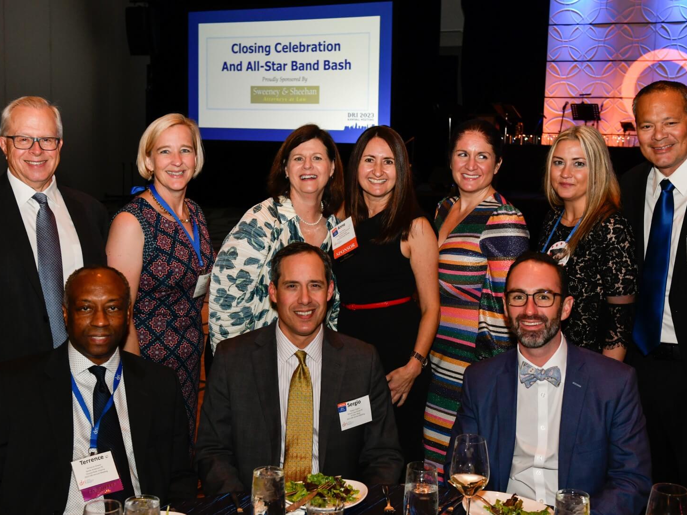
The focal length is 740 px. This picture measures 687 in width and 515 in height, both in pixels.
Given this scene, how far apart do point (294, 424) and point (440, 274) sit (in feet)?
3.35

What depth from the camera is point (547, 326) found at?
2335 mm

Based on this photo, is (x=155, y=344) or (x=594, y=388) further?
(x=155, y=344)

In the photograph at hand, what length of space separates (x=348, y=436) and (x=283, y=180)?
4.03ft

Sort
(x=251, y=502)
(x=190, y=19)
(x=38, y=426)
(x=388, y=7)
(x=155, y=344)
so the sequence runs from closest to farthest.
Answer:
(x=251, y=502)
(x=38, y=426)
(x=155, y=344)
(x=388, y=7)
(x=190, y=19)

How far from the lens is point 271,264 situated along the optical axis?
9.56 feet

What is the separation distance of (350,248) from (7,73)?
42.0ft

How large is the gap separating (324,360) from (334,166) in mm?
1043

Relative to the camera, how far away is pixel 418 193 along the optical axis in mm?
11133

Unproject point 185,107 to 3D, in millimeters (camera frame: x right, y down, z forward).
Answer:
(-2746, -2601, 12925)

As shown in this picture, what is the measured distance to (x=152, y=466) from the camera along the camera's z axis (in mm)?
2254

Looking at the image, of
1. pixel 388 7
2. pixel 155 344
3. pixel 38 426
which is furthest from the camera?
pixel 388 7

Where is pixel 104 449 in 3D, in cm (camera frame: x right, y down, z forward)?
(-70, 56, 219)

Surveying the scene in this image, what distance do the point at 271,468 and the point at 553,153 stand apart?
1928 mm

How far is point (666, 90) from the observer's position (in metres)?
2.75

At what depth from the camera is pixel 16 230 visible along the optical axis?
258 centimetres

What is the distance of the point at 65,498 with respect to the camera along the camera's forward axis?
2.12 meters

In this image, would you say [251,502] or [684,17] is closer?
[251,502]

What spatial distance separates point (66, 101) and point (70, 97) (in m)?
0.17

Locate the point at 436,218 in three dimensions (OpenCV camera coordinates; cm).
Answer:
(44, -18, 347)

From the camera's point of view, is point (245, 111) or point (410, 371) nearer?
point (410, 371)

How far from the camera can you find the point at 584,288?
9.03 feet

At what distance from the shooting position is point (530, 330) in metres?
2.34
